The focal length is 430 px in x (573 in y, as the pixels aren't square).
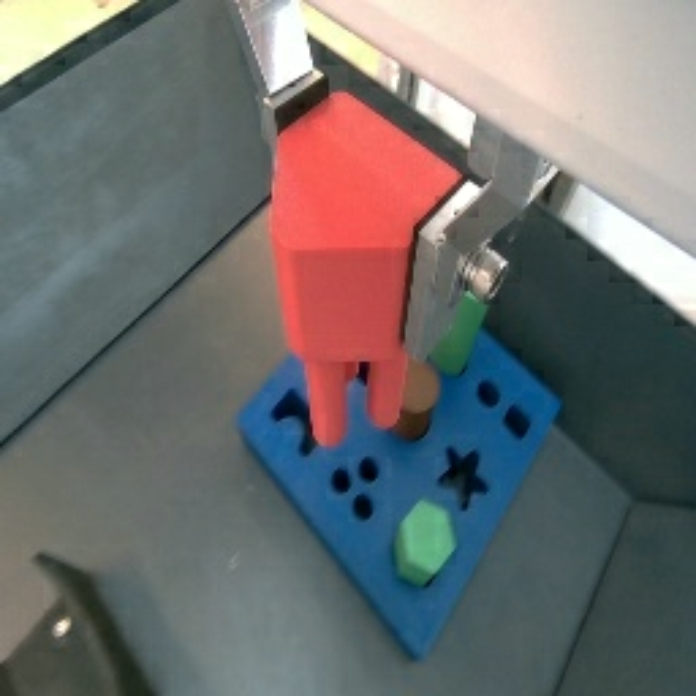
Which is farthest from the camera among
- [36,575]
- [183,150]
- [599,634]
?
[183,150]

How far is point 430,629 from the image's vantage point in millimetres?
343

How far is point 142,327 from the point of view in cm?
50.9

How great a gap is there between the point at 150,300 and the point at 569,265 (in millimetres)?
460

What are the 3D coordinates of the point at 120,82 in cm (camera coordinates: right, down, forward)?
(-25.4, -23.1, 48.8)

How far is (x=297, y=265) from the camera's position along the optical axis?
0.11 meters

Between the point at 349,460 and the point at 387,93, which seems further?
the point at 387,93

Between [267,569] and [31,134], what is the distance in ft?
1.39

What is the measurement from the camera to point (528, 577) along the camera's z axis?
0.41m

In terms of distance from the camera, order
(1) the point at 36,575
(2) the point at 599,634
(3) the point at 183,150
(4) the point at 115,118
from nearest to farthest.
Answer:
(2) the point at 599,634, (1) the point at 36,575, (4) the point at 115,118, (3) the point at 183,150

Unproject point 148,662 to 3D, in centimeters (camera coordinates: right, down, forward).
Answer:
(-17.1, 21.1, 37.5)

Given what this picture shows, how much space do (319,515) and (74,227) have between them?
36.3 cm

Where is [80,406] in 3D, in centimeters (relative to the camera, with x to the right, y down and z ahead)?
(-28.9, 4.9, 46.9)

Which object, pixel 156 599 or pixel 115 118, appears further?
pixel 115 118

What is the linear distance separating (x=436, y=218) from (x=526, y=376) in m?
0.37

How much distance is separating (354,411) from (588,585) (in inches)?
10.11

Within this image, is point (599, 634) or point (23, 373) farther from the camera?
point (23, 373)

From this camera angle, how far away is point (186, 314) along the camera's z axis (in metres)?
0.52

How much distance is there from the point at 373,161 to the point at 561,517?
40.9cm

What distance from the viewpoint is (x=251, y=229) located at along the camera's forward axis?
22.41 inches

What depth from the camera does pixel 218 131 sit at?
0.55 meters

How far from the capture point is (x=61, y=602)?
0.39 metres

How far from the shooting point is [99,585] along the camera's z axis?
0.40m
